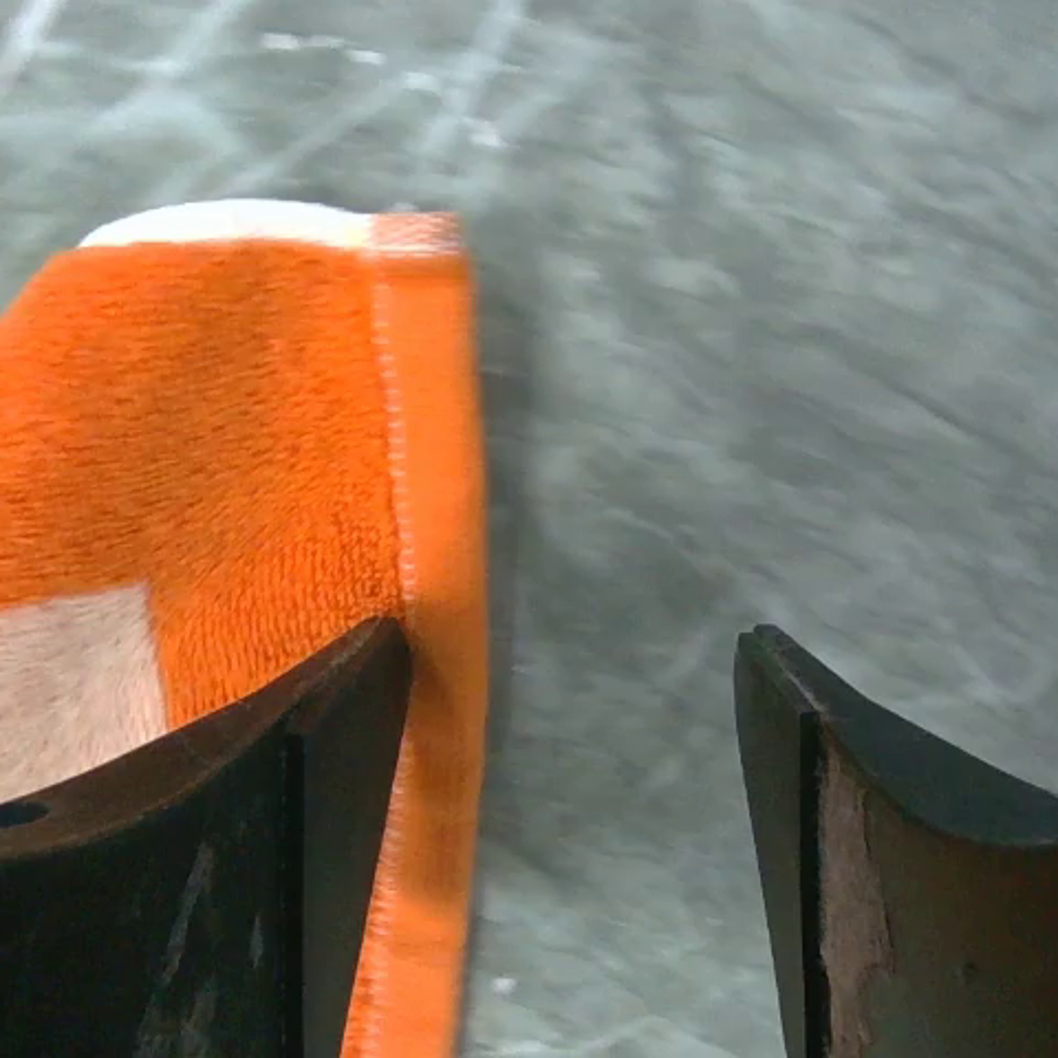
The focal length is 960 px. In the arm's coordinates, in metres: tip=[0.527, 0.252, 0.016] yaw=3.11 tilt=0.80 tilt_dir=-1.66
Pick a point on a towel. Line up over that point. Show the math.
Towel: pixel (179, 490)
Going straight down, the gripper lands at: (570, 637)
Offset right in the image ≈ -0.058 m
Offset up in the image ≈ 0.024 m
Image right, in the arm's axes = (cos(yaw), sin(yaw)) = (cos(3.11), sin(3.11)) = (-1.000, 0.032)
Image up, in the arm's axes = (-sin(yaw), cos(yaw)) = (-0.032, -1.000)
Move = offset right · image right + offset up · image up = -0.058 · (-1.000, 0.032) + 0.024 · (-0.032, -1.000) = (0.057, -0.026) m
Goal = tip + move = (0.527, 0.252) + (0.057, -0.026) = (0.584, 0.226) m
Distance to move = √(0.057² + (-0.026)²) = 0.063 m
Lined up before moving (within 0.02 m)? 0.063 ≥ 0.02, so no
